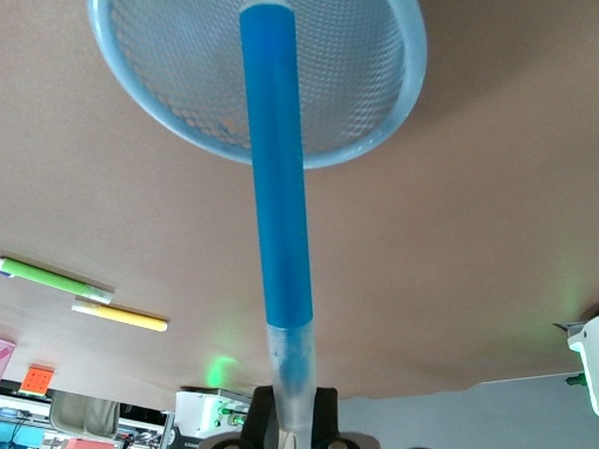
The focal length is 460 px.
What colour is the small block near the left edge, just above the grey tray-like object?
It is orange.
Point (174, 29) — depth?
Roughly 6.1 inches from the viewpoint.
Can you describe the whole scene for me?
The view looks across a brownish surface, with a gripper holding a thick stick in front of a round, see-through mesh container. Two more sticks lie off to the left, near an orange block and a pink item. Along the bottom of the picture are white equipment with green light, a grey tray-like object and some clutter.
How far back from the lens is point (545, 341)?
21.3 inches from the camera.
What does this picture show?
A dark gripper holds a blue marker-like stick upright in front of a round mesh container on a brownish tabletop, with other coloured items nearby.
